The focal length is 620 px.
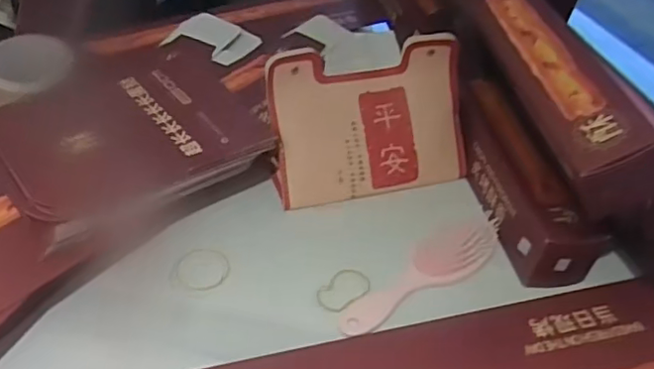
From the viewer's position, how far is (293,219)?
583 millimetres

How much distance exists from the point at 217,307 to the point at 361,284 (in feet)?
0.40

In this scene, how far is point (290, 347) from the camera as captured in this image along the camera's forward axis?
47.7 centimetres

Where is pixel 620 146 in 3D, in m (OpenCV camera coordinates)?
(0.206, -0.027, 0.435)

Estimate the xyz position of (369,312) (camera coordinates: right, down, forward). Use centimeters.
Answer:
(3.4, 10.5, 50.7)

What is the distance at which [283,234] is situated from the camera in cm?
56.7

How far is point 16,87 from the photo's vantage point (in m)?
0.63

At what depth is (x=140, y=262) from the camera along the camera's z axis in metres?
0.53

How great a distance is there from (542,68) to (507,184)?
0.11 meters

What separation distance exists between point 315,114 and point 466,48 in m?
0.22

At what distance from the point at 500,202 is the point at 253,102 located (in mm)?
269

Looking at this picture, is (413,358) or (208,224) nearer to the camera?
(413,358)

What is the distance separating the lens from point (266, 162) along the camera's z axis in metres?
0.63

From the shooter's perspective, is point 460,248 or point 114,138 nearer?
point 460,248

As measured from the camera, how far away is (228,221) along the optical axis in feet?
1.89

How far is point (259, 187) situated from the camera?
611mm

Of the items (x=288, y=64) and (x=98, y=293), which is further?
(x=288, y=64)

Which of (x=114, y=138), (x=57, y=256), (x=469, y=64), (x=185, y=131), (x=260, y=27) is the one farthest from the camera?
(x=260, y=27)

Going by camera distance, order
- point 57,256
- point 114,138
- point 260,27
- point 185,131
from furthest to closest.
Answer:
1. point 260,27
2. point 114,138
3. point 185,131
4. point 57,256

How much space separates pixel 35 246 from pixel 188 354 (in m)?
0.14

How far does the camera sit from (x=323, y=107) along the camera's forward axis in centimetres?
59.7

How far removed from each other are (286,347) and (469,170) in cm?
27.8

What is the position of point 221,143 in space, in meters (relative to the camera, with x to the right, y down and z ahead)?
(-0.093, -0.036, 0.544)
